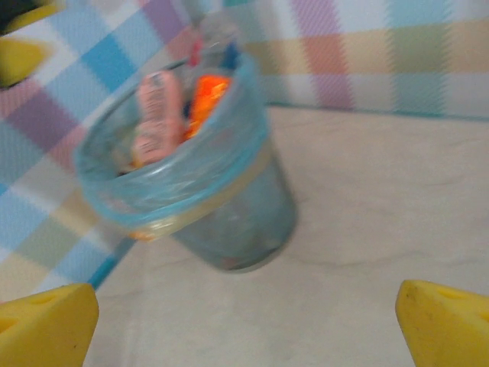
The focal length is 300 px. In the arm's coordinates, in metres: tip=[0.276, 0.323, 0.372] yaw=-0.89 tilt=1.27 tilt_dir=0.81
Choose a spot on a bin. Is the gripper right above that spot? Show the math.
Bin: pixel (229, 206)
Where the gripper would land: below the picture
Offset right in the picture ≈ -0.102 m
Offset up in the picture ≈ 0.223 m
Picture right, in the arm's axes = (cos(yaw), sin(yaw)) = (cos(-0.89), sin(-0.89)) = (0.629, -0.777)
Picture up, in the arm's axes = (-sin(yaw), cos(yaw)) = (0.777, 0.629)
Move = offset right × picture right + offset up × picture up = -0.102 × (0.629, -0.777) + 0.223 × (0.777, 0.629) = (0.109, 0.220) m
New position = tip + move = (0.276, 0.323) + (0.109, 0.220) = (0.385, 0.543) m
Distance to move = √(0.109² + 0.220²) = 0.246 m
Lined up (within 0.02 m)? 0.246 ≥ 0.02, so no
